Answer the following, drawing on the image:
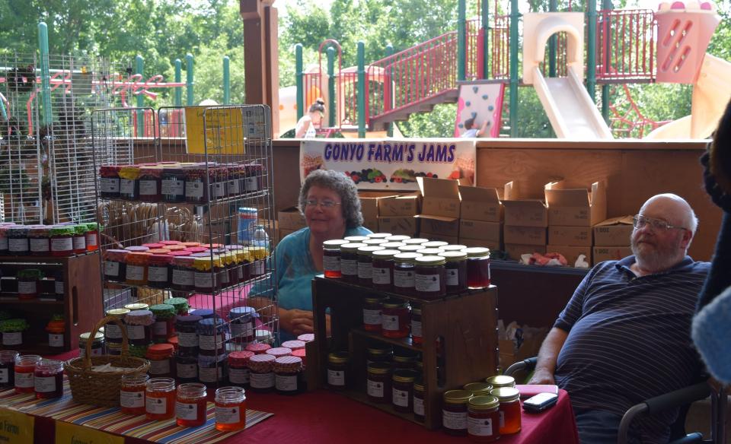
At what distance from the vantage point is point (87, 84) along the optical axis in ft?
17.3

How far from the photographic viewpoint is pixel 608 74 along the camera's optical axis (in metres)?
11.8

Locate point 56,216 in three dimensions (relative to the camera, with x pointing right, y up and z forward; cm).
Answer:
(-187, 3, 481)

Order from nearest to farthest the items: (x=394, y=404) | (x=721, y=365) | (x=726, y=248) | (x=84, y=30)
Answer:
(x=721, y=365) → (x=726, y=248) → (x=394, y=404) → (x=84, y=30)

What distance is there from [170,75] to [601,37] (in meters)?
19.1

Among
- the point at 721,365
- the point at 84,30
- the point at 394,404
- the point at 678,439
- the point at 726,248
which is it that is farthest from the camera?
the point at 84,30

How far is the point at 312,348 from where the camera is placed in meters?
2.66

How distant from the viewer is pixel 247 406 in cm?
255

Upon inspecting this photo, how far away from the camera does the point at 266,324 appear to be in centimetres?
304

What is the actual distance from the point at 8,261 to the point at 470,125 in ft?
28.6

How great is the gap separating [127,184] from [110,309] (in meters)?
0.68

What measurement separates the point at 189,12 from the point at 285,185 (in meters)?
26.1

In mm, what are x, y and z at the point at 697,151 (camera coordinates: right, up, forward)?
(1898, 403, 4539)

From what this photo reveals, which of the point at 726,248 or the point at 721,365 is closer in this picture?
the point at 721,365

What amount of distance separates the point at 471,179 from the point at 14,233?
2994 mm

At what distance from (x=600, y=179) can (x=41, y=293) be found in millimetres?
3271

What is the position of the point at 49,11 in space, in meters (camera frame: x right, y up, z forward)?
(-9.65, 6.44, 24.25)

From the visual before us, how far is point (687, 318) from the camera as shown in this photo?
327cm

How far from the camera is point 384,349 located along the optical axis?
2.61m

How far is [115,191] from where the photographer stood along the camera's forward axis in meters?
2.86

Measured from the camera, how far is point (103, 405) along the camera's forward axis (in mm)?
2545

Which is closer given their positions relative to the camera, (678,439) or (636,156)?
(678,439)

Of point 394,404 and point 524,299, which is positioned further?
point 524,299
